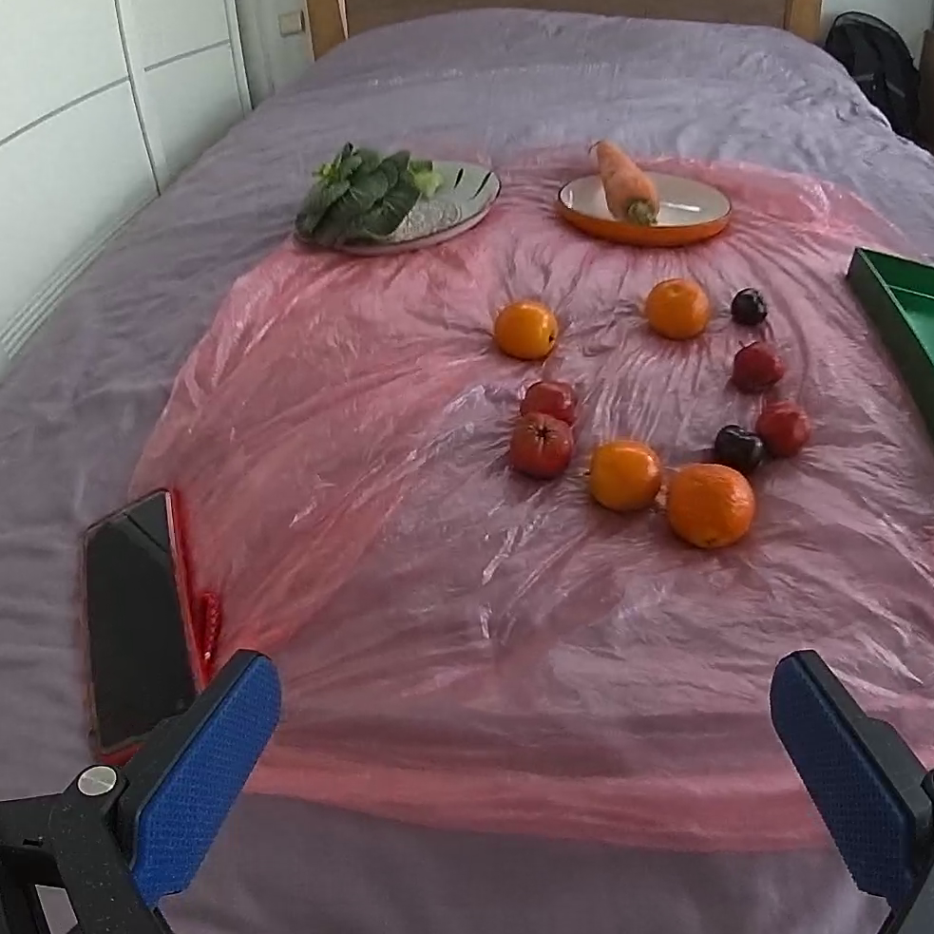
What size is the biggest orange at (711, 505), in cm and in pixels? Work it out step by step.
Actual span ≈ 4.1 cm
Edge pixels: (711, 464), (711, 547)
Span in the image = 547 − 464 = 83 px
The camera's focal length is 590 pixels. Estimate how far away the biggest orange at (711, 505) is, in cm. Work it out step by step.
Distance from the camera = focal length × actual span ÷ span in the image = 590 × 4.1 ÷ 83 = 29.1 cm
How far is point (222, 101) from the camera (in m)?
1.29
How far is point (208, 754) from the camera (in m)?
0.08
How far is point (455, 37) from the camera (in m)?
1.09
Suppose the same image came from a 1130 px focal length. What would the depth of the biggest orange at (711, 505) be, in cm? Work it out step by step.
Distance from the camera = focal length × actual span ÷ span in the image = 1130 × 4.1 ÷ 83 = 55.8 cm
